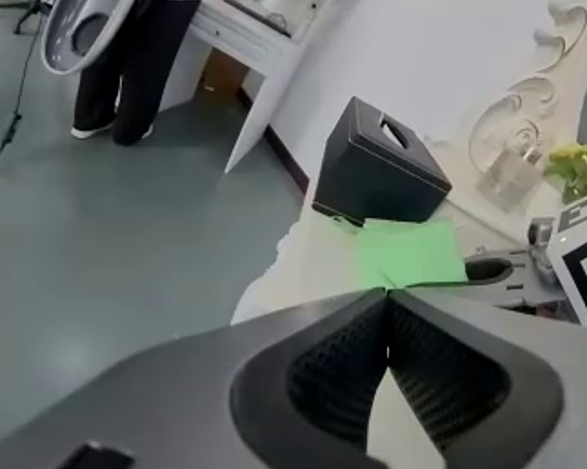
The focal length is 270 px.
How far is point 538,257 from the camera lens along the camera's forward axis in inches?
5.77

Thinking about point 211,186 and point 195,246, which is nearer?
point 195,246

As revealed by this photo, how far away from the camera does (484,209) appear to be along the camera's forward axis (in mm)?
267

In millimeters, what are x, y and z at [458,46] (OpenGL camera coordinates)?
(737, 859, -900)

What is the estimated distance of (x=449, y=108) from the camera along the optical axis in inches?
40.06

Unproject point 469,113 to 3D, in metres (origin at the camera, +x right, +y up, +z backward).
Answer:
(0.249, 0.167, -0.309)

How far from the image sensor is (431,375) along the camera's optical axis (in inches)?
3.26

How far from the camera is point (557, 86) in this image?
0.233 m

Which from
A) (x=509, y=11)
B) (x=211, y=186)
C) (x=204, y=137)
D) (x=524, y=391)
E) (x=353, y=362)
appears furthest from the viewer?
(x=204, y=137)

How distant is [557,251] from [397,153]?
0.563 feet

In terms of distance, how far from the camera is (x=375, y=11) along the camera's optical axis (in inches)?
45.32

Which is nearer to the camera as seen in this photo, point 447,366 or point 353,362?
point 447,366

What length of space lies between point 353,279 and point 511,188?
245 mm

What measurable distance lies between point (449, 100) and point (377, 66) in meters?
0.470

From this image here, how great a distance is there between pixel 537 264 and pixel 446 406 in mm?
140

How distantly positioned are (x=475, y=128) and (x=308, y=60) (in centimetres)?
155.4

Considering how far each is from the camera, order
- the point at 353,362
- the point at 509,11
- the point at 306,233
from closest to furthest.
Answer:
1. the point at 353,362
2. the point at 306,233
3. the point at 509,11

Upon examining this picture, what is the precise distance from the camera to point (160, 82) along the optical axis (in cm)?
115.0

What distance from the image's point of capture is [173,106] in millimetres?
1703

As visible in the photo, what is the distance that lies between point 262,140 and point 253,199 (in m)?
0.610

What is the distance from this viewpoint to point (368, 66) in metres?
1.268

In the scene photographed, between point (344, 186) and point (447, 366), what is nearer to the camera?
point (447, 366)

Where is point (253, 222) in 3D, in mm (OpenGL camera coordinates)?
(-193, 54, -1381)
